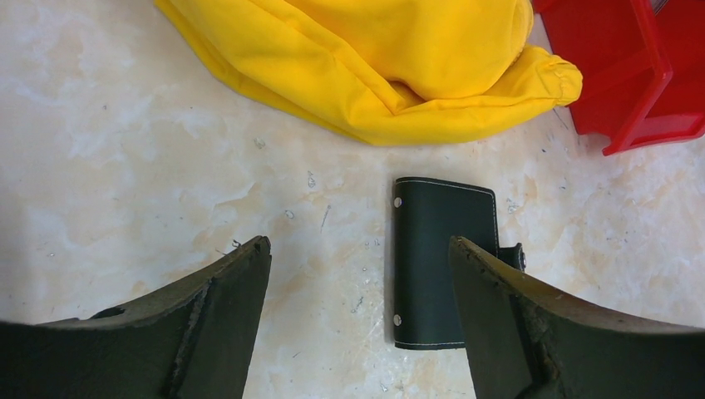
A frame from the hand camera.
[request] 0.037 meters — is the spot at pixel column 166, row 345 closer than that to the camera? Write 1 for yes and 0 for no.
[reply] 0
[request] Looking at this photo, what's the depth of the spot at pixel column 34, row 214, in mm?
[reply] 174 millimeters
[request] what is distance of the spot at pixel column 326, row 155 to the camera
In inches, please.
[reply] 9.1 inches
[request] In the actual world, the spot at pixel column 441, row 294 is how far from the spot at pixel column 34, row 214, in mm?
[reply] 220 millimeters
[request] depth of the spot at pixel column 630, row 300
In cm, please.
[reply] 29.5 centimeters
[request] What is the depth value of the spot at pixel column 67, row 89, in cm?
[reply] 18.9 centimeters
